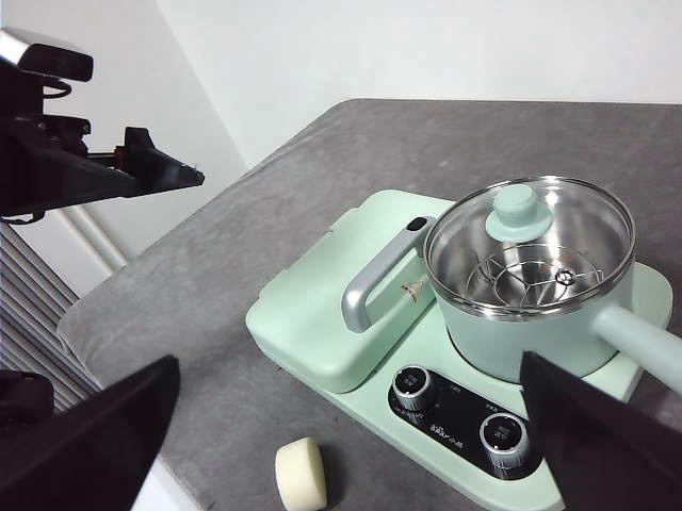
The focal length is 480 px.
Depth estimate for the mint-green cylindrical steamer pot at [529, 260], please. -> 38.1 cm
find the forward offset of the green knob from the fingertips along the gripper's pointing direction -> 23.7 cm
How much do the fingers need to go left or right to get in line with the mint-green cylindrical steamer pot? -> 14.1 cm to the right
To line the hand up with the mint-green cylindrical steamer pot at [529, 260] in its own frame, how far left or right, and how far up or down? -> 14.1 cm to the right, 7.0 cm down
